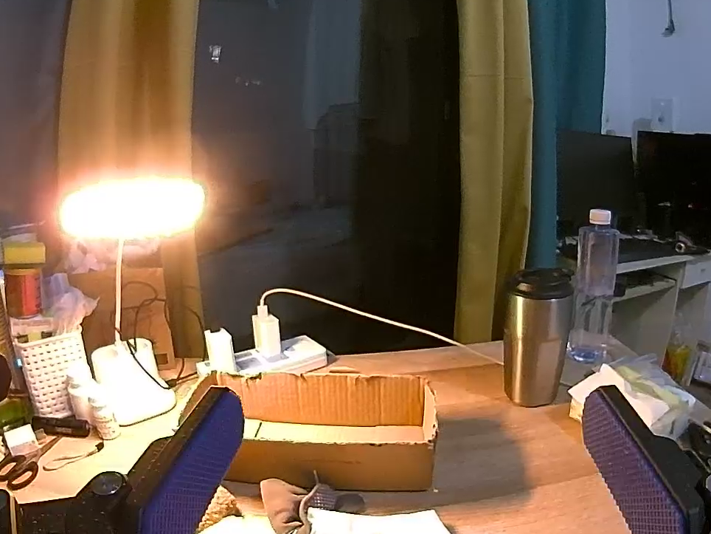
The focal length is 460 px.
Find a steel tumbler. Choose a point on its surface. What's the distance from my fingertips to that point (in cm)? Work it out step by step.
Where the fingertips would meet: pixel (416, 386), depth ≈ 12.9 cm
Steel tumbler: pixel (539, 299), depth ≈ 50.6 cm
Ahead = object depth − fingertip depth = 50.6 − 12.9 = 37.7 cm
Right of the fingertips ≈ 14.4 cm
Down from the fingertips ≈ 0.8 cm
Total distance = √(ahead² + right² + down²) = √(37.7² + 14.4² + 0.8²) = 40.4 cm
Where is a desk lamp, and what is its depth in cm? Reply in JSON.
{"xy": [133, 209], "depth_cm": 38.7}
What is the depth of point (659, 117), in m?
1.771
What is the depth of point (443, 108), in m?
1.171
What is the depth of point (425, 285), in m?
1.235
